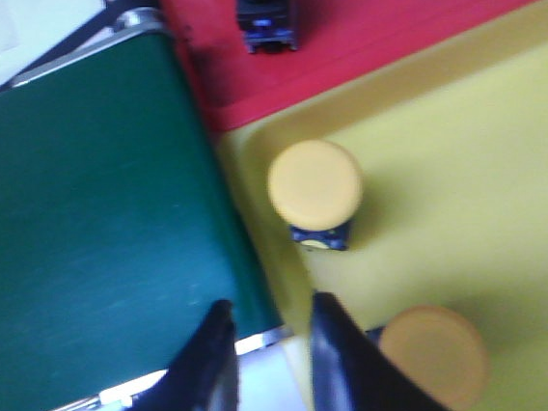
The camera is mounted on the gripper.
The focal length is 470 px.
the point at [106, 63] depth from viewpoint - 22.7 cm
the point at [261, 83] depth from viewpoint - 29.2 cm
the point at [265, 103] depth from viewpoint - 25.5 cm
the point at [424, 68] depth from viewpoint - 25.7 cm
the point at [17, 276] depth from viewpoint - 21.0 cm
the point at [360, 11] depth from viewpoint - 29.3 cm
